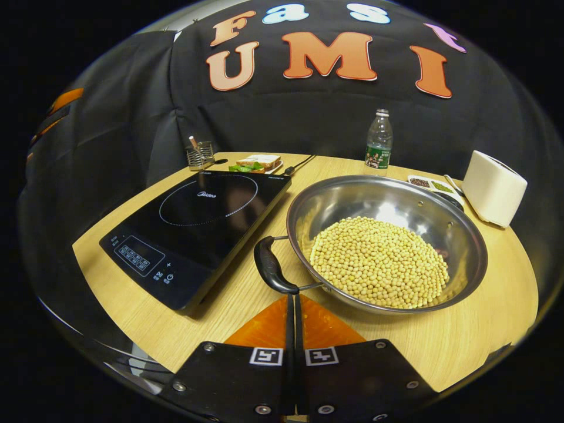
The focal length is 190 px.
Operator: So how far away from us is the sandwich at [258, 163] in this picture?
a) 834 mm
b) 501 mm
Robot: b
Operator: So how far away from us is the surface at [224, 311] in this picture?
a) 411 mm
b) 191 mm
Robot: b
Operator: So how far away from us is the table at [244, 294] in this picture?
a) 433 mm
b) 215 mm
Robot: b
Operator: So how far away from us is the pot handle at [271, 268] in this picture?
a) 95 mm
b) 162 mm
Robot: b
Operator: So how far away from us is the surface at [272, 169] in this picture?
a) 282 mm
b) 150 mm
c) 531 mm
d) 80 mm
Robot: c
